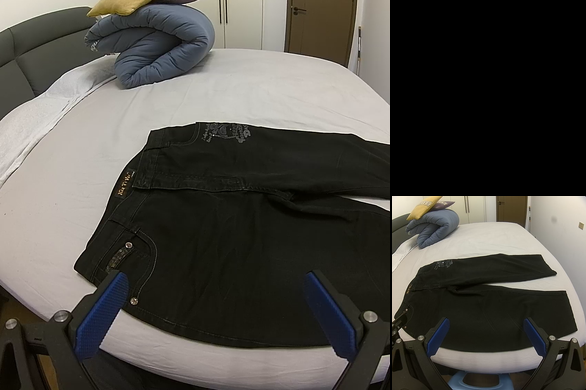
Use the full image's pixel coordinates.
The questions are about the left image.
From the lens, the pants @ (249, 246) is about 36.0 cm away.
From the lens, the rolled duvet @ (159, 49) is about 102.4 cm away.
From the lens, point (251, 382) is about 20.9 cm away.
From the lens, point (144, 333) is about 27.8 cm away.
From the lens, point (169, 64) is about 99.7 cm away.
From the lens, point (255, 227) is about 38.3 cm away.
